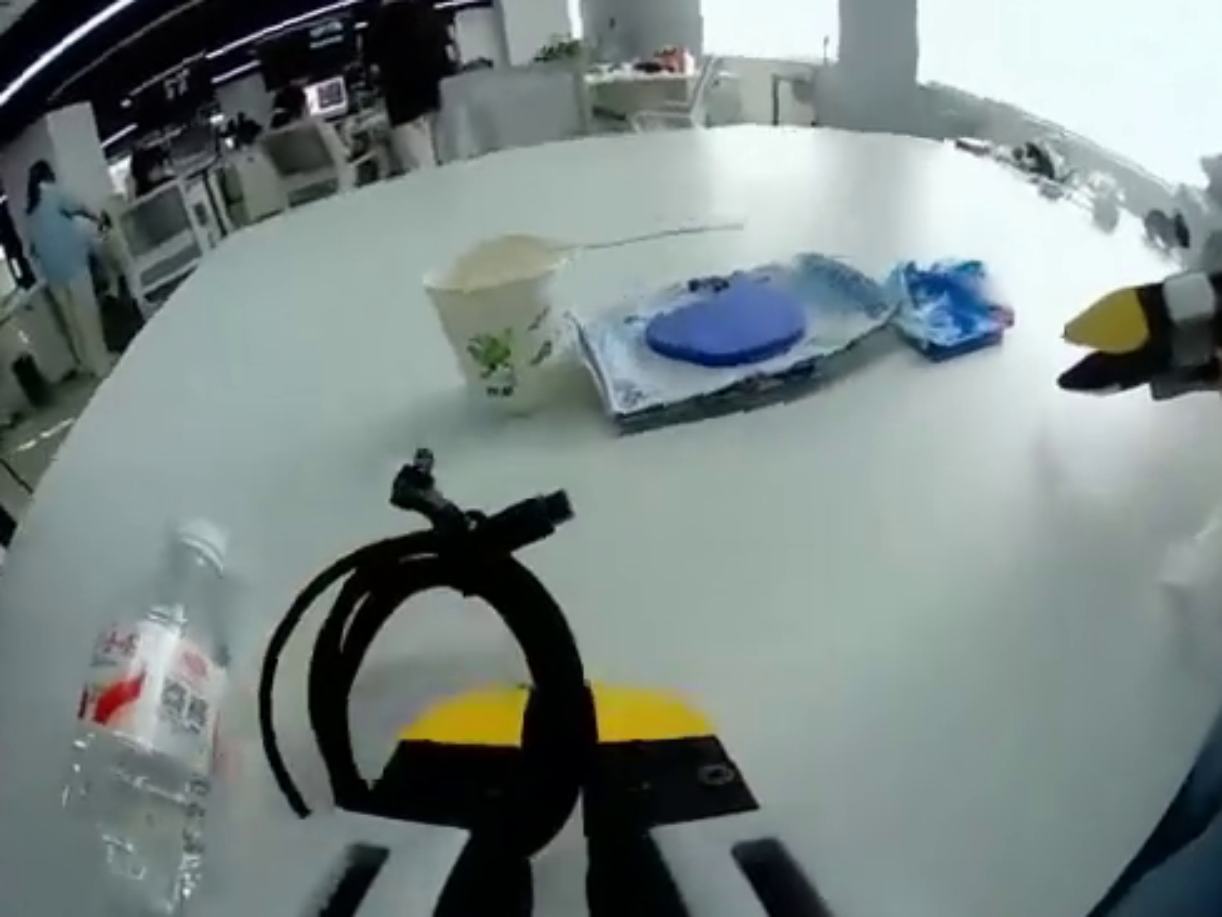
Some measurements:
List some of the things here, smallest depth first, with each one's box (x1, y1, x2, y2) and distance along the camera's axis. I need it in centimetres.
white paper cup: [426, 236, 563, 413], 24.3 cm
blue oval object: [646, 278, 806, 368], 30.9 cm
crumpled blue wrapper: [884, 261, 1014, 361], 31.0 cm
white office chair: [438, 60, 588, 158], 135.6 cm
white office chair: [260, 118, 358, 205], 219.2 cm
white office chair: [629, 55, 741, 133], 233.1 cm

